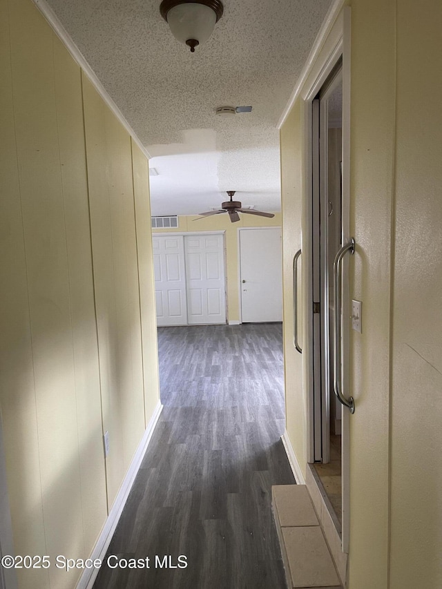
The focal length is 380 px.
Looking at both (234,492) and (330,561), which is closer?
(330,561)

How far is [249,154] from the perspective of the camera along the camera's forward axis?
3318mm

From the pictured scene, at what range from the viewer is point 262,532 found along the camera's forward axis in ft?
6.41

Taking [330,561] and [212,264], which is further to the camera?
[212,264]

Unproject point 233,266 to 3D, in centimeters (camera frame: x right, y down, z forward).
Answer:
(24, -56, 762)

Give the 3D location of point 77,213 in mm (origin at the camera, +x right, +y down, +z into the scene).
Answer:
(-620, -350, 1629)

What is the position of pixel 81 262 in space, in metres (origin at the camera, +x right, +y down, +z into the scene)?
(-0.61, -0.14, 1.66)

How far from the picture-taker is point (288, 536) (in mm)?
1751

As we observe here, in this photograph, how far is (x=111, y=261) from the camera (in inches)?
84.0

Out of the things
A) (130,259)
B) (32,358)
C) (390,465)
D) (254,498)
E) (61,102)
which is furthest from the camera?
(130,259)

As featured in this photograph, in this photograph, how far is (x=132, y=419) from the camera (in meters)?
2.52

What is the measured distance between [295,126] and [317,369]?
4.64 feet

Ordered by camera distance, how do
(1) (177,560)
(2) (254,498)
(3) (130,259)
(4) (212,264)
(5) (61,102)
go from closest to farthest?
1. (5) (61,102)
2. (1) (177,560)
3. (2) (254,498)
4. (3) (130,259)
5. (4) (212,264)

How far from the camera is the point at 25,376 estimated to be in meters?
1.16

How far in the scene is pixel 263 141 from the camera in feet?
9.75

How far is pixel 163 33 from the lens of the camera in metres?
1.53

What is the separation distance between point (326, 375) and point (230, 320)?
5678 mm

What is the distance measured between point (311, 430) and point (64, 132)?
6.23 ft

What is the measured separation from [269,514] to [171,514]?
1.79 ft

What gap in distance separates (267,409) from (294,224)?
189cm

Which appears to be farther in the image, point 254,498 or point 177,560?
point 254,498

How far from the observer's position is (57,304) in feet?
4.57

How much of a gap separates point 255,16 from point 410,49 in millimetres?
807
